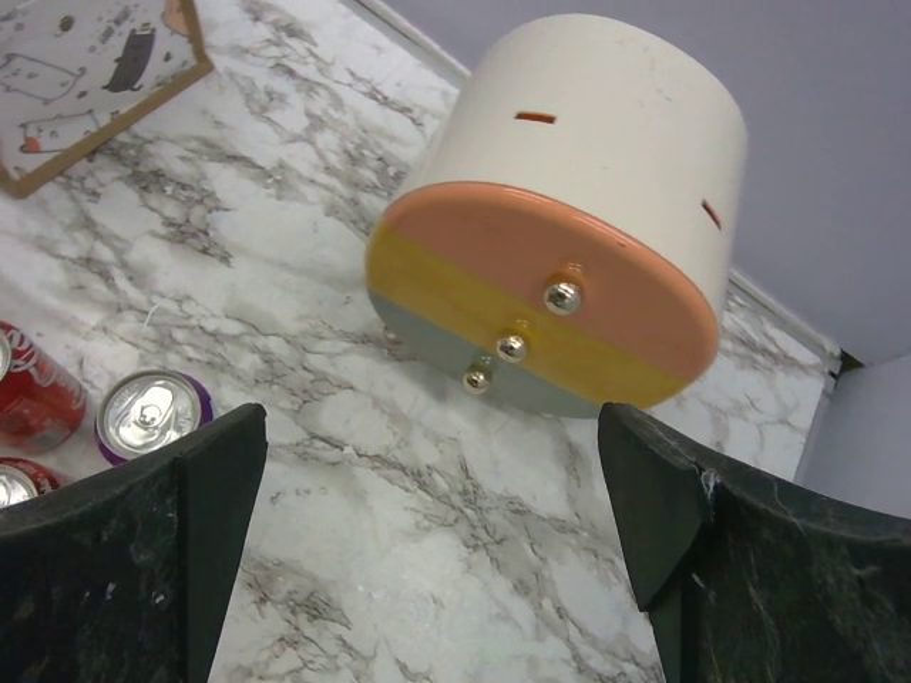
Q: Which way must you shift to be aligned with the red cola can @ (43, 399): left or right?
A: left
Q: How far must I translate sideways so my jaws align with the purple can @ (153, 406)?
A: left: 16.8 centimetres
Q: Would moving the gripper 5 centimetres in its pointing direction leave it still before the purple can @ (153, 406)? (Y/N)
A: Y
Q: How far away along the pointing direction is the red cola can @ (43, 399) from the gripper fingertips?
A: 11.4 centimetres
